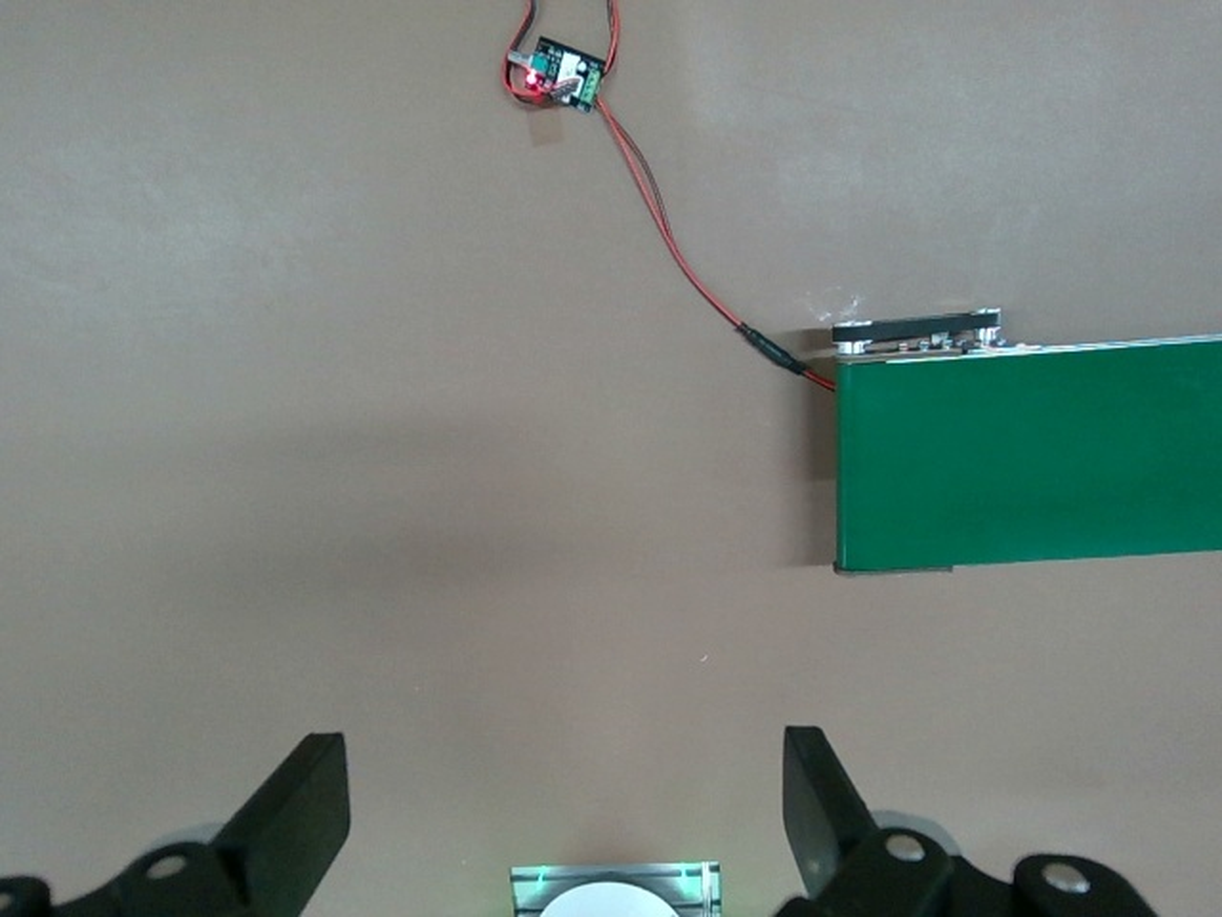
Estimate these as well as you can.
Prompt: Set the gripper width for the small circuit board: how wide is it?
[A] 2.3 cm
[B] 4.8 cm
Response: B

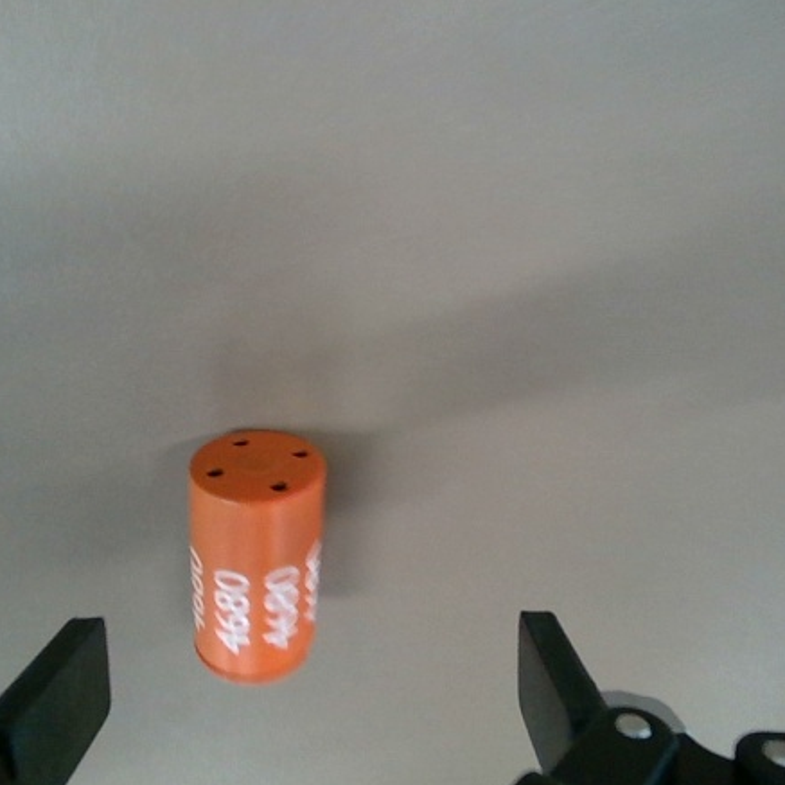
Prompt: Set the gripper width for the orange cylinder: how wide is it?
[A] 4.3 cm
[B] 9.2 cm
Response: A

